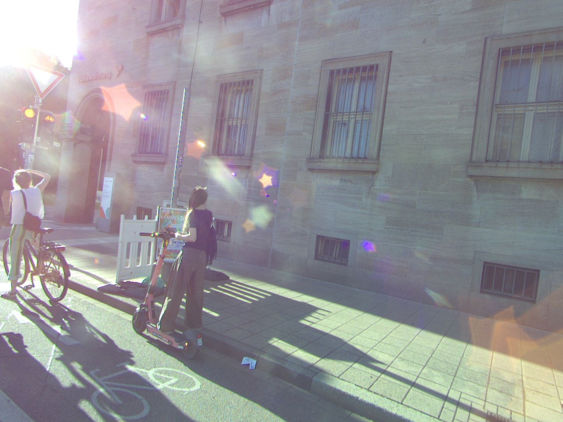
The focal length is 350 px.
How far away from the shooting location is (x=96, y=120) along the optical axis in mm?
14585

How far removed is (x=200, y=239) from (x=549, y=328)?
5483mm

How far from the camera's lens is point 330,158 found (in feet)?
25.5

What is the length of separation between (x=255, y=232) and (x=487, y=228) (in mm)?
5098

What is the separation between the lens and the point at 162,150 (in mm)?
10985

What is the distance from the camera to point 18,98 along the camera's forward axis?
39888mm

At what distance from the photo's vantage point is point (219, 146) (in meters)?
9.91

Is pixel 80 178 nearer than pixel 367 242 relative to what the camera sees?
No

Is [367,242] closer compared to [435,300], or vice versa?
[435,300]

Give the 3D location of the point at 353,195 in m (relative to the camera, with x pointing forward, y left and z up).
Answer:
(7.32, -1.53, 0.31)

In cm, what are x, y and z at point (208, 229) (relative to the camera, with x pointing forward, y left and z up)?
(401, 82, -21)

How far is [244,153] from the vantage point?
9.04 metres

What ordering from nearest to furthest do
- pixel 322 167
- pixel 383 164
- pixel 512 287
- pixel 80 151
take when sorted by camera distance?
pixel 512 287, pixel 383 164, pixel 322 167, pixel 80 151

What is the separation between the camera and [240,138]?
9268 millimetres

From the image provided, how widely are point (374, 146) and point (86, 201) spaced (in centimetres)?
1269

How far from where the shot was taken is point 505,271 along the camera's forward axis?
579cm

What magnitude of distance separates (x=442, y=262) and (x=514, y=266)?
1134mm

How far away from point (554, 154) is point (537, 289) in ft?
7.11

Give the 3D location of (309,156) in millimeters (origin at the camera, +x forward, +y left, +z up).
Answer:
(7971, -652, 1193)

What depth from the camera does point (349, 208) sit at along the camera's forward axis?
7343mm

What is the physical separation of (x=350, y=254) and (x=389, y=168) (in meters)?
1.87

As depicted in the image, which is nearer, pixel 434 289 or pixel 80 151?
pixel 434 289

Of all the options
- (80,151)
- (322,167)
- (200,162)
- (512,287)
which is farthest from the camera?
(80,151)
